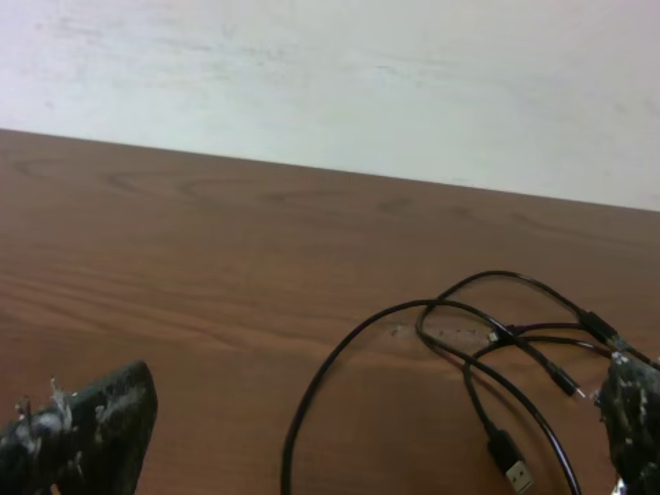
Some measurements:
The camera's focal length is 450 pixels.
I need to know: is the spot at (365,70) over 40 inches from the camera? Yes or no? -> No
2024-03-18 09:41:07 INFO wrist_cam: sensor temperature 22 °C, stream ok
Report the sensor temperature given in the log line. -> The sensor temperature is 22 °C.
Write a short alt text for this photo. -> Black cables with plugs lie on a brown wood-grain surface next to a pale wall, with dark gripper fingers at the edges.
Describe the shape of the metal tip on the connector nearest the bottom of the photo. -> Flat and rectangular
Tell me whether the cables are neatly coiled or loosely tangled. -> Loosely tangled
